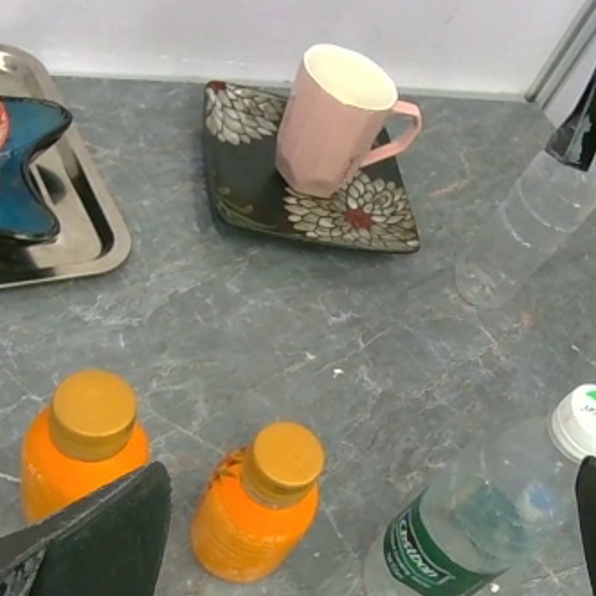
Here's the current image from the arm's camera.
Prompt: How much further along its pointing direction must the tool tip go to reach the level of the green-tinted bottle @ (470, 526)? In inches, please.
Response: 3.8 in

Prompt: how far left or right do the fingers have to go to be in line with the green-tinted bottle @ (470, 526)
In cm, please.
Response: Right 4.8 cm

